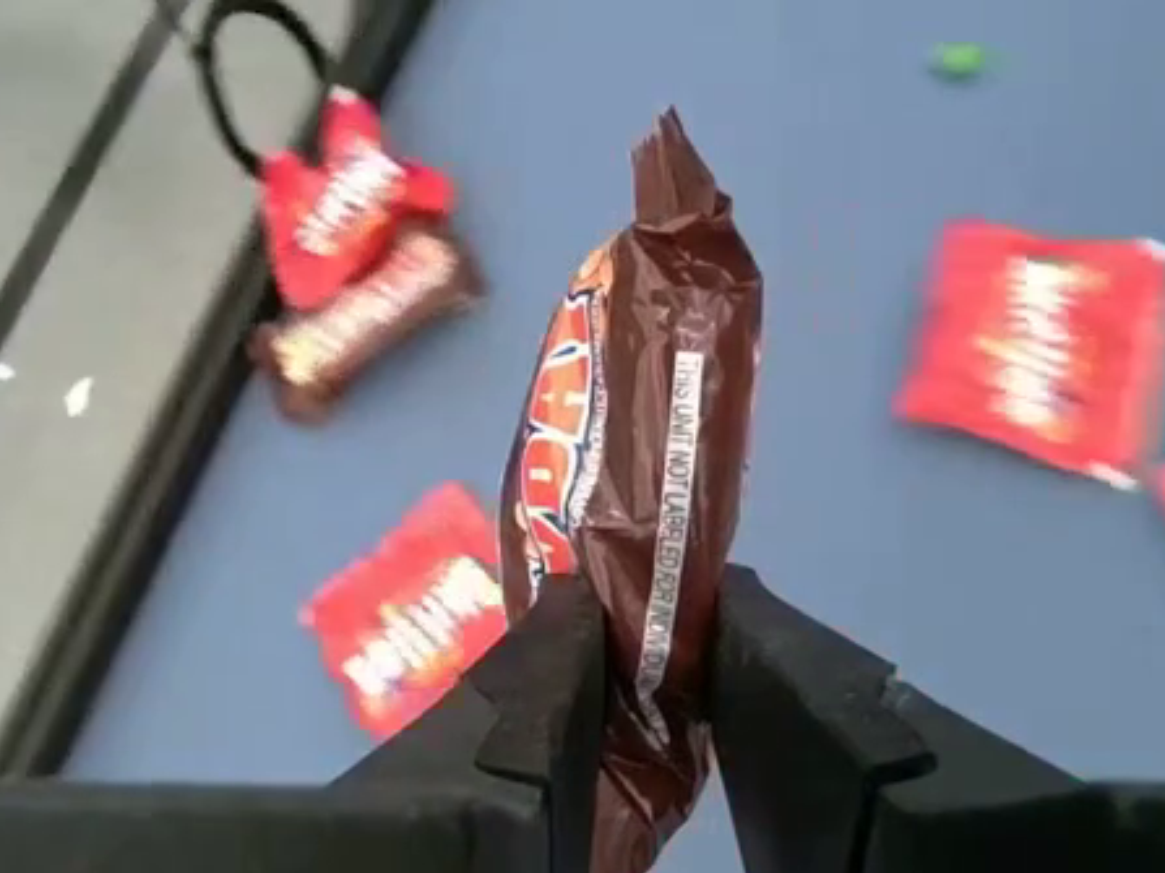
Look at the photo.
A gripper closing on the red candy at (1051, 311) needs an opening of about 77 mm.
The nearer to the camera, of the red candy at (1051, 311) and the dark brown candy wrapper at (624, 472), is the dark brown candy wrapper.
